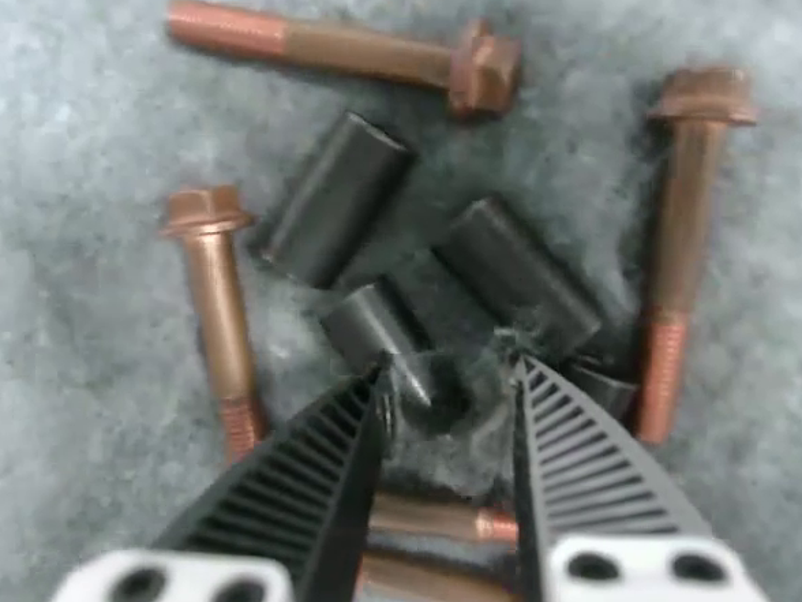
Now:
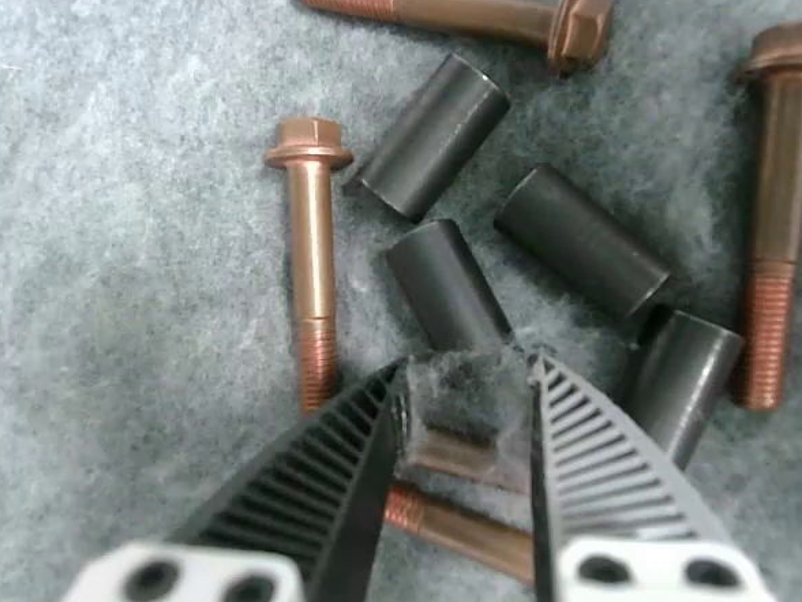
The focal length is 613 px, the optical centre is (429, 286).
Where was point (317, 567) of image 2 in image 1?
on the gripper
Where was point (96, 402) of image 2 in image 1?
[24, 481]
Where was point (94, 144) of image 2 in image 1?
out of view
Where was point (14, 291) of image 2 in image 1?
out of view
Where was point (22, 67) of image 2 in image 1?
out of view
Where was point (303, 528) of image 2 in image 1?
on the gripper
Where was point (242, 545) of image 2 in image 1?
on the gripper
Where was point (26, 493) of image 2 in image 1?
out of view
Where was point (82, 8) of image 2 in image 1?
out of view
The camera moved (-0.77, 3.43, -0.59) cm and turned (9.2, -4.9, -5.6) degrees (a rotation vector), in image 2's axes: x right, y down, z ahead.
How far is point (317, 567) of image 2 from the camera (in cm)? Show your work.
Same point in image 1: it moves with the camera, so can't triangulate
Depth by eye ≈ 8.0 cm
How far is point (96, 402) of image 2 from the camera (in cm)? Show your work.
Same point in image 1: (24, 481)
Lens distortion: small
Corrected for the turn = (24, 481) rotated by (-9.2, 4.9, 5.6) degrees = (53, 543)
Disparity in y = 543 − 402 = 141 px
Pixels from centre = 543 − 286 = 257 px
Depth = (focal length × move down − pixels from centre × move ahead) / disparity = (613 × 3.43 − 257 × (-0.59)) / 141 = (2102.59 − (-151.63)) / 141 = 2254.22 / 141 = 16.0 cm
